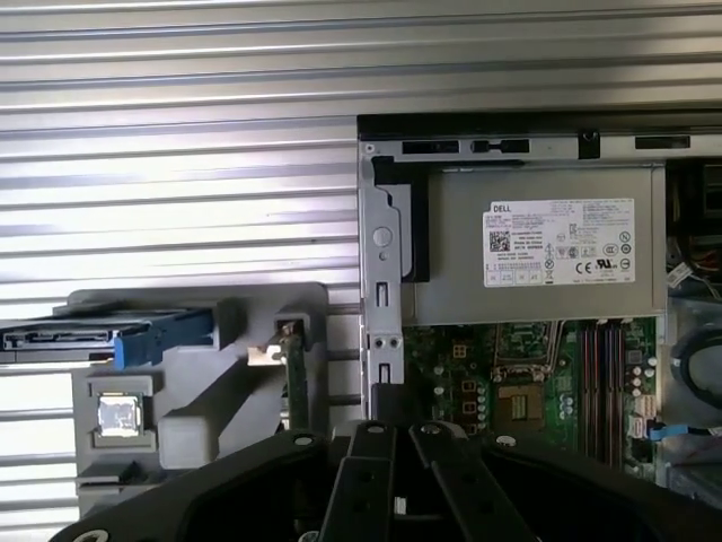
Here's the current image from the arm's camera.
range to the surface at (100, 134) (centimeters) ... 37.1
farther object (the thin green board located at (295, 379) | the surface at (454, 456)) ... thin green board located at (295, 379)
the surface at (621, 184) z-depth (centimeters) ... 22.3
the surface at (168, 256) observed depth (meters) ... 0.377
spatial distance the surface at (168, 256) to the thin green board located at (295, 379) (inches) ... 6.3
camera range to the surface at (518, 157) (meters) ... 0.211
